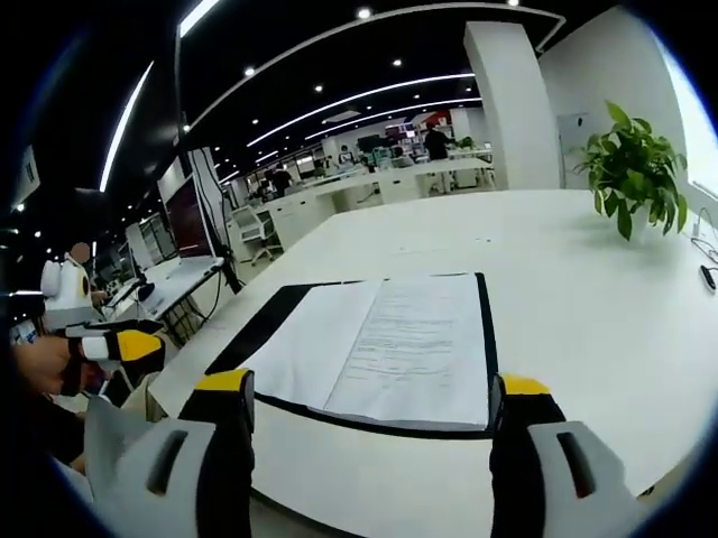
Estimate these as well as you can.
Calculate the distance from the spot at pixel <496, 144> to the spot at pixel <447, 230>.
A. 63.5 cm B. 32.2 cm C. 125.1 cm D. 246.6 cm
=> D
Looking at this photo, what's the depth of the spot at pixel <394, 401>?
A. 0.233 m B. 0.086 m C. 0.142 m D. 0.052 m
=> A
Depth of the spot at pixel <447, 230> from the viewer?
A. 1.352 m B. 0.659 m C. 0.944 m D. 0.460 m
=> B
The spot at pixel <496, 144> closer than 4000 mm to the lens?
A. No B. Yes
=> B
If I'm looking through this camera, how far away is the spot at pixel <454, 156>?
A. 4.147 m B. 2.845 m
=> A
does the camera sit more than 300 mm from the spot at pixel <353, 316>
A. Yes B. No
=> A
